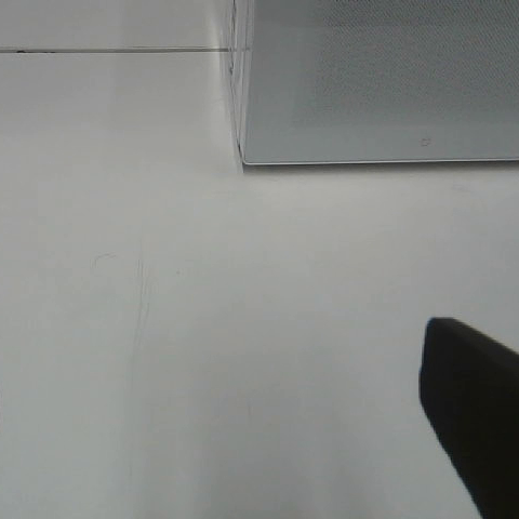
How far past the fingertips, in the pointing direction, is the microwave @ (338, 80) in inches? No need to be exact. about 15 inches
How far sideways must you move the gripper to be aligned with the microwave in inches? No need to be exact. right by 5 inches
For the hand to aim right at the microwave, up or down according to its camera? up
